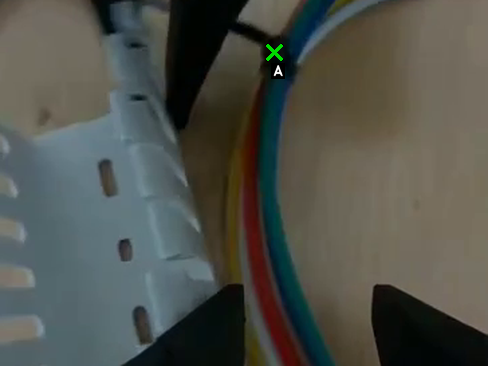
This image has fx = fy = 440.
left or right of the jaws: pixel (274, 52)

Left.

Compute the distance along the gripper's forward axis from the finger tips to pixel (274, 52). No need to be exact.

7 centimeters.

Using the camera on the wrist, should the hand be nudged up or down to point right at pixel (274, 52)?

Up.

